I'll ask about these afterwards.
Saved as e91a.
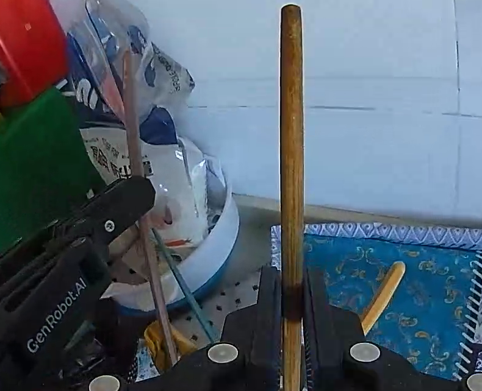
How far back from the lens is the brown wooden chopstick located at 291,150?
I'd say 98mm.

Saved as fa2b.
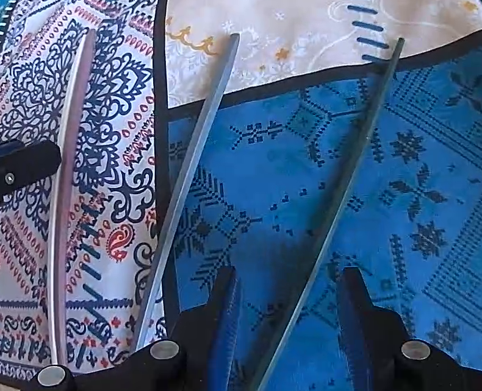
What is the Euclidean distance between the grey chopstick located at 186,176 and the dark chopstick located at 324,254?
It's about 69mm.

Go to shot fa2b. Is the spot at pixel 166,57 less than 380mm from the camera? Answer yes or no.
yes

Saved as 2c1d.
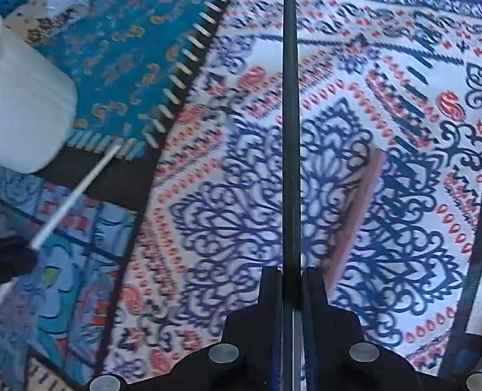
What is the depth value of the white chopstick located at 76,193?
The white chopstick located at 76,193 sits about 234mm away.

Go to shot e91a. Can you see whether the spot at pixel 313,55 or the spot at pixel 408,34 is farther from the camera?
The spot at pixel 313,55 is deeper.

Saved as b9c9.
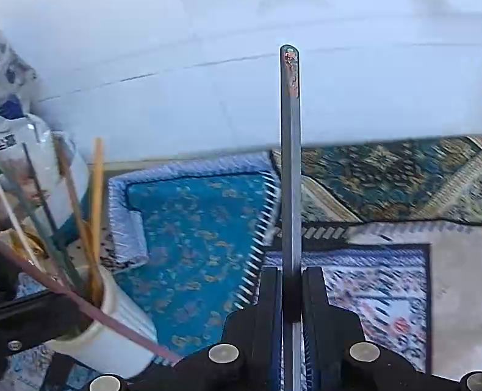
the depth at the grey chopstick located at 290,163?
It's roughly 137mm from the lens.

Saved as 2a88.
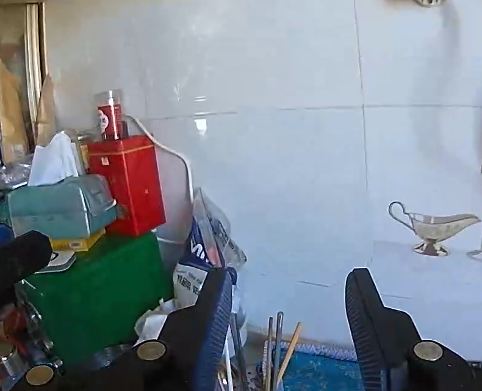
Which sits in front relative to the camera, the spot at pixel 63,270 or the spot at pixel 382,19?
The spot at pixel 382,19 is closest.

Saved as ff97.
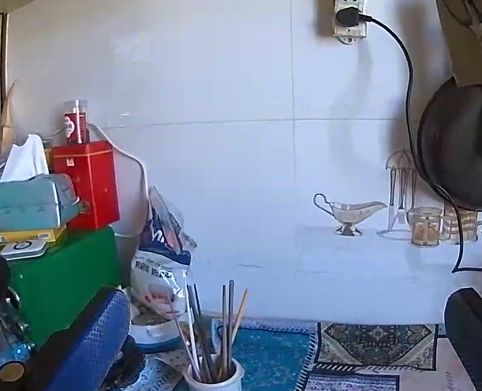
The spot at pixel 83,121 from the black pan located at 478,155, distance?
804mm or so.

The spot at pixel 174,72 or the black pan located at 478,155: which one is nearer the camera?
The black pan located at 478,155 is nearer the lens.

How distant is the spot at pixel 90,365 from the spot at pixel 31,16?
About 1119mm.

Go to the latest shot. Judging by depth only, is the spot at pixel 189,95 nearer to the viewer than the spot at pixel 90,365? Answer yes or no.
no

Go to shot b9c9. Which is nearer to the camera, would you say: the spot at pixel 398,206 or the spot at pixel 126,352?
I'd say the spot at pixel 126,352.

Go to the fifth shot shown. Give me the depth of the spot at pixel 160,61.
Estimated at 688mm.

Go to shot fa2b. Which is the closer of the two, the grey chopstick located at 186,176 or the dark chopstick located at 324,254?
Looks like the dark chopstick.

